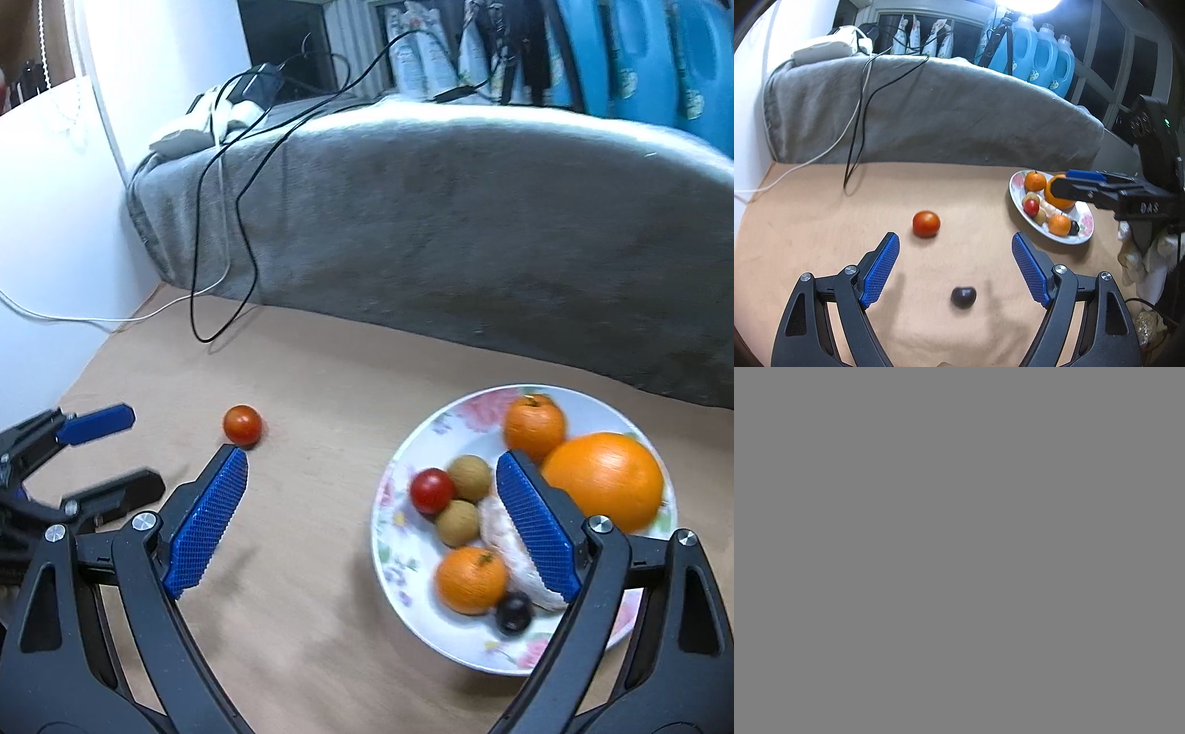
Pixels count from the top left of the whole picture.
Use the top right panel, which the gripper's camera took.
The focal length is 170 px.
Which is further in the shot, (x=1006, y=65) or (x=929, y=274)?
(x=1006, y=65)

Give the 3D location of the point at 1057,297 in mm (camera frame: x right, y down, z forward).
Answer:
(43, 47, 53)

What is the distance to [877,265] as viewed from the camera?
0.261ft

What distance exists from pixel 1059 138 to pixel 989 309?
381mm

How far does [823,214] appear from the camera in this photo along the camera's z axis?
183mm

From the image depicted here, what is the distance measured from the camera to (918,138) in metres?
0.29

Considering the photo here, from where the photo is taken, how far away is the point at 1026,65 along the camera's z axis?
43.8 centimetres

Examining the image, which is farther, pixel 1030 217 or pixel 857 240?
pixel 1030 217

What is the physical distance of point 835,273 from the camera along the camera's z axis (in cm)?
13.5

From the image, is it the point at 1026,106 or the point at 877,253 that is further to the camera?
the point at 1026,106

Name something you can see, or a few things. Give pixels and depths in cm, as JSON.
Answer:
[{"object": "tan table", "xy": [818, 214], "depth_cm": 18.0}, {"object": "tomato", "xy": [926, 223], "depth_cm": 19.3}, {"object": "dark grape", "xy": [964, 296], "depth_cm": 14.1}]

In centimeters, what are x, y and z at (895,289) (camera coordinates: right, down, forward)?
(-6.1, 10.3, 14.6)

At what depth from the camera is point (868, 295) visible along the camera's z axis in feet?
0.20

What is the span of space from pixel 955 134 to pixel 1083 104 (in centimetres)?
159.1

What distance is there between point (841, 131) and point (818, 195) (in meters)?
0.11

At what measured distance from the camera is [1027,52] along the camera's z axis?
407 mm

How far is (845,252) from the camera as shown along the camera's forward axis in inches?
6.23

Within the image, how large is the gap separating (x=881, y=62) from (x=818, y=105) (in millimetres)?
124
